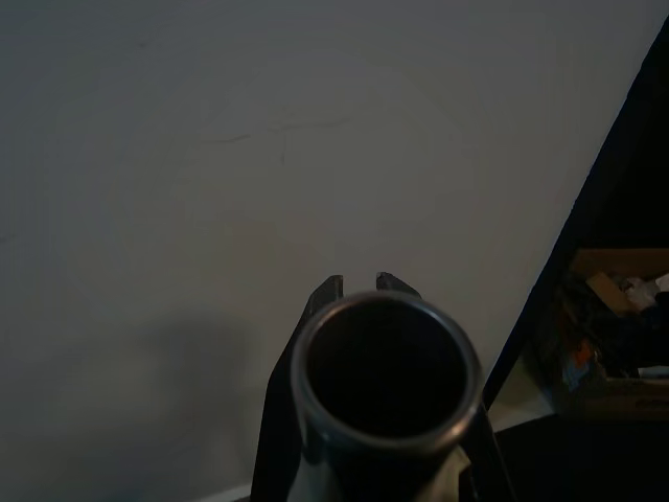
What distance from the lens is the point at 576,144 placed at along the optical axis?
1.035 ft

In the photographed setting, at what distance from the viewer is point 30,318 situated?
0.29 meters

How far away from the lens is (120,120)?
214 millimetres

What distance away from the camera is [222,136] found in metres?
0.23

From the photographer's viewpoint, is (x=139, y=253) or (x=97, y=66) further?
(x=139, y=253)

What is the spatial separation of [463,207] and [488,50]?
4.81 inches

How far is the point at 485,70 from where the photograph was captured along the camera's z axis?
25.0cm

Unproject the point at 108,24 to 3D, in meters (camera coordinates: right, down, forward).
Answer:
(-0.101, -0.102, 0.185)

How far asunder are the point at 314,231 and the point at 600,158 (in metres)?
0.24

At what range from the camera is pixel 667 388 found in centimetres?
71.3

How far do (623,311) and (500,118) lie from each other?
28.61 inches

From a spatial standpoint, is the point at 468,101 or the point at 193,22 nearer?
the point at 193,22

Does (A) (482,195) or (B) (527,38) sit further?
(A) (482,195)

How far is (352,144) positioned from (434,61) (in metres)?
0.07

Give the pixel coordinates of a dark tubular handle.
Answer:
[384,365]

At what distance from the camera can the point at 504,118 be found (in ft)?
0.92

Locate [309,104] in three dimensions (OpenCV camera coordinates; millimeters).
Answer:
(-14, -84, 236)

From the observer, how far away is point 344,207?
0.30 meters
